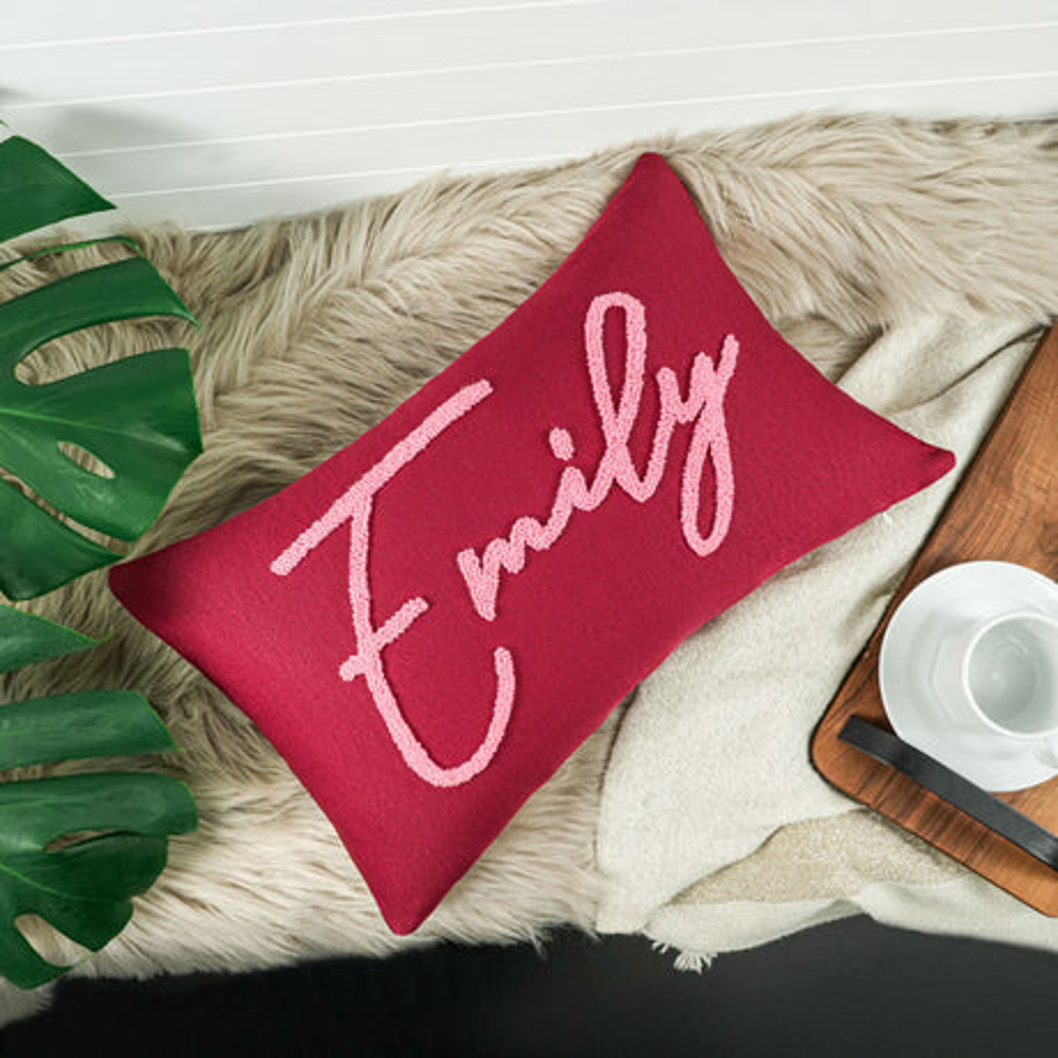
In real life, the red lumbar pillow near x=525, y=541 is about 0.452 m long.
